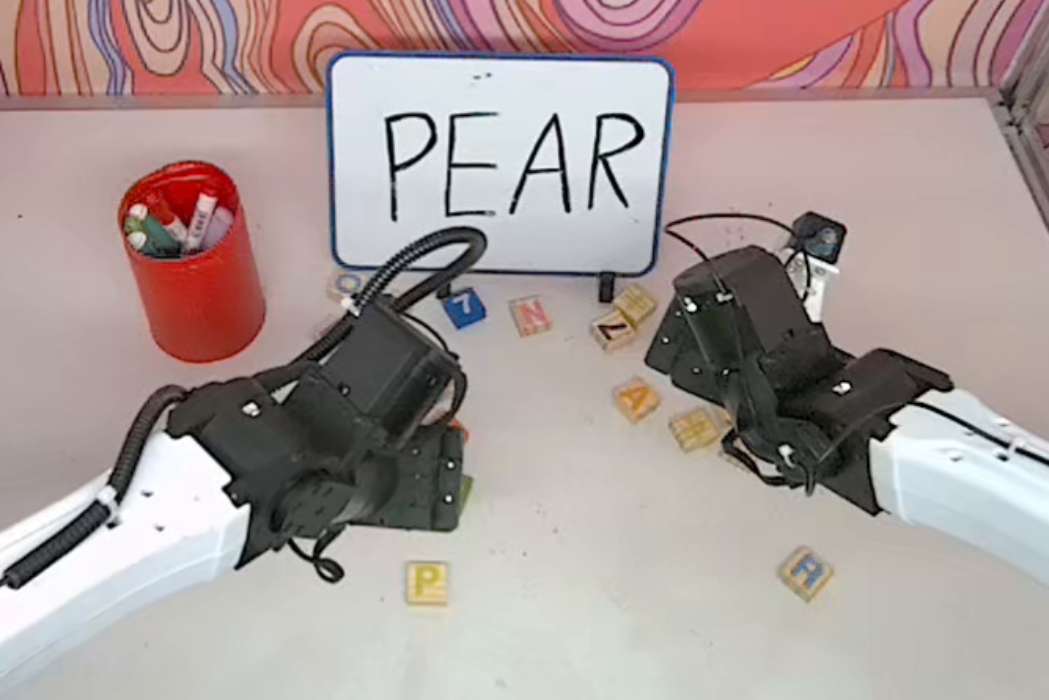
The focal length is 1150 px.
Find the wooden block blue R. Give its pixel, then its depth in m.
(806, 571), 0.894 m
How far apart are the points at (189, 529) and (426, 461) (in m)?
0.235
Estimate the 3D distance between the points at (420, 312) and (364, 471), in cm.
11.5
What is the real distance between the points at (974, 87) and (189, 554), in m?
1.075
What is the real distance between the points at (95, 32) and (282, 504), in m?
0.770
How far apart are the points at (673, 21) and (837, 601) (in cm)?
59.5
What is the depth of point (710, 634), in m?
0.883
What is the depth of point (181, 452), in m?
0.550
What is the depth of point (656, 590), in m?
0.890
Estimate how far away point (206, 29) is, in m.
1.193
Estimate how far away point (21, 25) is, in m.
1.184
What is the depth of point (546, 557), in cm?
91.2
